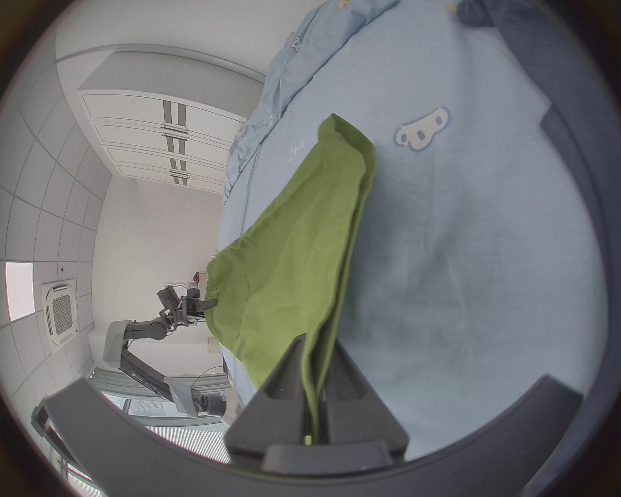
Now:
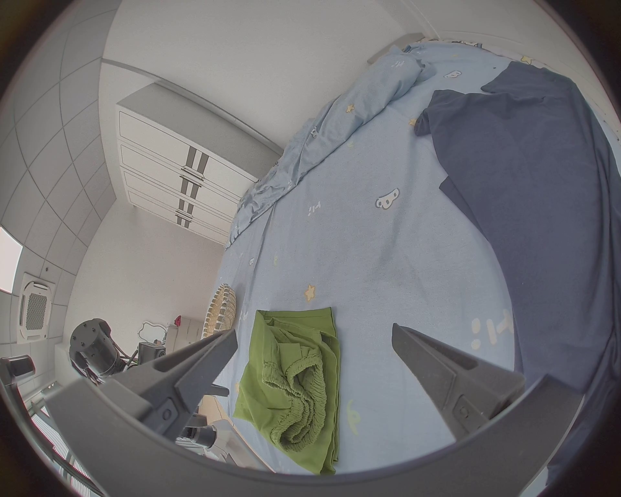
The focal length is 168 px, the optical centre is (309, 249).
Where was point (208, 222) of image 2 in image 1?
[205, 175]
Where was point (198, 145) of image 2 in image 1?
[171, 96]
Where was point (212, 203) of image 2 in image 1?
[203, 154]
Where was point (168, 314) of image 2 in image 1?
[186, 271]
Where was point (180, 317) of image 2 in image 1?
[198, 273]
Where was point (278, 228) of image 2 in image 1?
[260, 180]
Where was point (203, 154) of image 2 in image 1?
[179, 105]
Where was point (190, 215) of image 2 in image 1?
[185, 172]
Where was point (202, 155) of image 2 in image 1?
[178, 106]
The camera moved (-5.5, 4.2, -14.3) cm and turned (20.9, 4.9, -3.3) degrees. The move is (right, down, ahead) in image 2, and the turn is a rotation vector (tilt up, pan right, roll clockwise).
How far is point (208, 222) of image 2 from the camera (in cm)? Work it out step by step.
In image 1: (205, 175)
Lens distortion: too large to triangulate
Depth ≈ 199.7 cm
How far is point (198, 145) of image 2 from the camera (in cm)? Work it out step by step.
In image 1: (171, 96)
Lens distortion: too large to triangulate
Depth ≈ 104.2 cm
